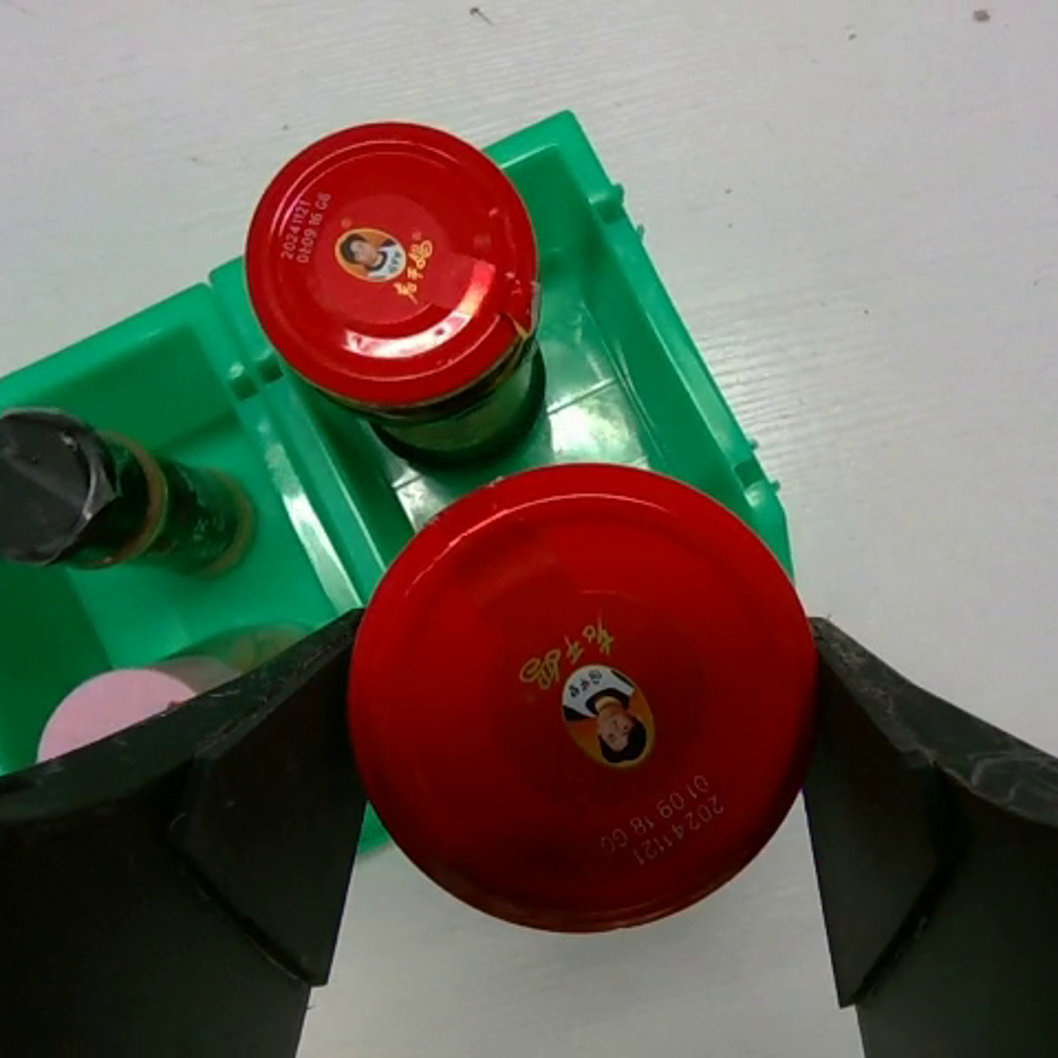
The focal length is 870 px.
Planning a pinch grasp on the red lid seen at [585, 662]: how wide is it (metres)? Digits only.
0.06
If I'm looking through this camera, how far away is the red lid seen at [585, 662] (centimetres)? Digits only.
12
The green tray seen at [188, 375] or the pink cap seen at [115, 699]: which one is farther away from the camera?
green tray
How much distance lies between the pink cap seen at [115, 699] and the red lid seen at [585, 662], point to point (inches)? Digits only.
6
